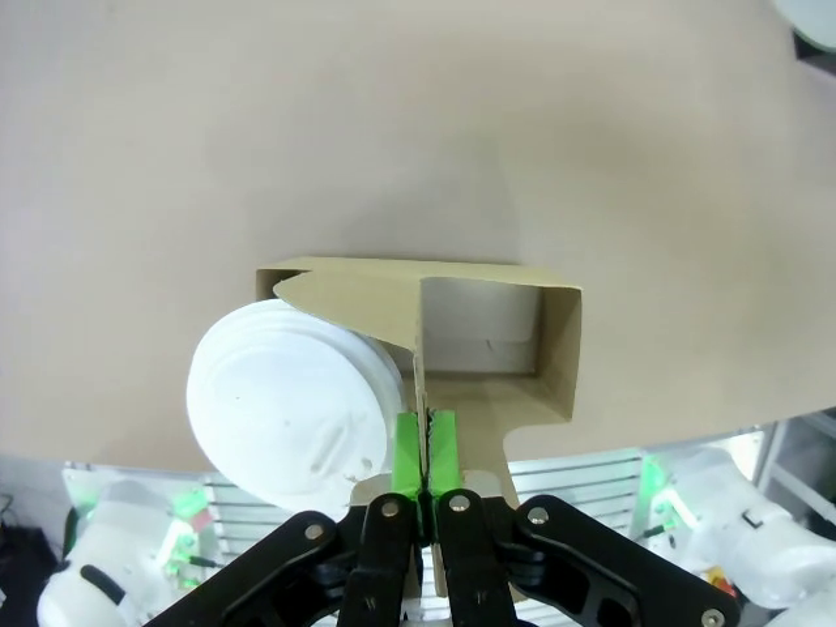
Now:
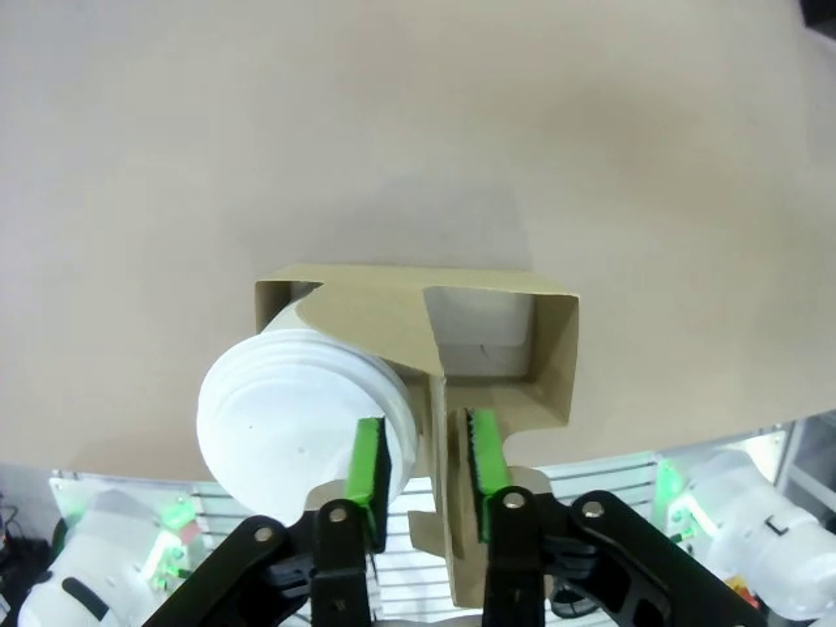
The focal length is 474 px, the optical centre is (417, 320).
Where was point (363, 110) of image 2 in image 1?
[386, 135]
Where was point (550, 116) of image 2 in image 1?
[555, 145]
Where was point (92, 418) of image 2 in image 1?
[118, 413]
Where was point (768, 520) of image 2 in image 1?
[744, 514]
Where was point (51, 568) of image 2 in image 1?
[69, 557]
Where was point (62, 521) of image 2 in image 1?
[73, 511]
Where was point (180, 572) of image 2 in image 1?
[192, 559]
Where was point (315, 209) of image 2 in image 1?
[340, 225]
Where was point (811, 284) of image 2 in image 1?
[789, 298]
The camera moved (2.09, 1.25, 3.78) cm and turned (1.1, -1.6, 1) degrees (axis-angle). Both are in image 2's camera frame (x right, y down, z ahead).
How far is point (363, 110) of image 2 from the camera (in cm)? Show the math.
Match in image 1: (386, 135)
Lens distortion: too large to triangulate
Depth by eye ≈ 31.0 cm
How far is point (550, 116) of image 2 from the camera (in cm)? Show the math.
Match in image 1: (555, 145)
Lens distortion: too large to triangulate
Depth by eye ≈ 31.8 cm
